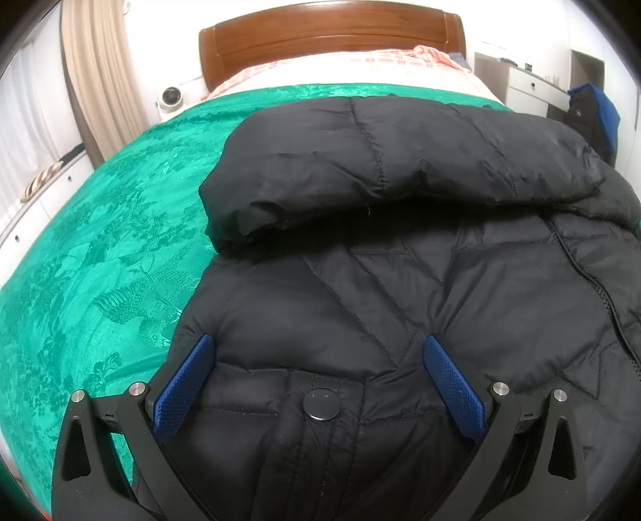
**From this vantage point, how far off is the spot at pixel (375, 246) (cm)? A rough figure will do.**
~12 centimeters

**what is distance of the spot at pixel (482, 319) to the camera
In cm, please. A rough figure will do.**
~9 centimeters

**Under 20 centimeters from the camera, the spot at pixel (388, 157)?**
Yes

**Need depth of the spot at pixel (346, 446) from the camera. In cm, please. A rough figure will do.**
~7 centimeters

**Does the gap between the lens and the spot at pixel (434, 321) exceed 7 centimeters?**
Yes

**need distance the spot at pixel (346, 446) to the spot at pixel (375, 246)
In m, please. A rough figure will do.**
~0.09 meters

